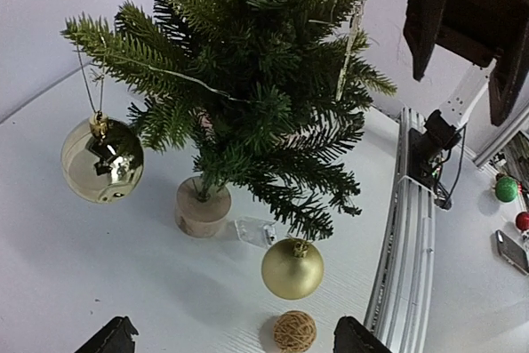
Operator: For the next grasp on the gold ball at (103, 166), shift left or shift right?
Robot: Left.
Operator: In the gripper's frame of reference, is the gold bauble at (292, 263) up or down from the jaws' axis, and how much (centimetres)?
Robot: Down by 8.5 centimetres.
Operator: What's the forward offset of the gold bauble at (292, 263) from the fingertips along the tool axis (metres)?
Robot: 0.135 metres.
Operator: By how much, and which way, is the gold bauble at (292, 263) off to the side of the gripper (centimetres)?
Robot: Right by 4.8 centimetres.
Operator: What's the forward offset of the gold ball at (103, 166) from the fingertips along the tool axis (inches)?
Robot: 3.9 inches.
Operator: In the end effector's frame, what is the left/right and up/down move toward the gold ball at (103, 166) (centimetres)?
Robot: Left by 8.2 centimetres, then up by 2.0 centimetres.
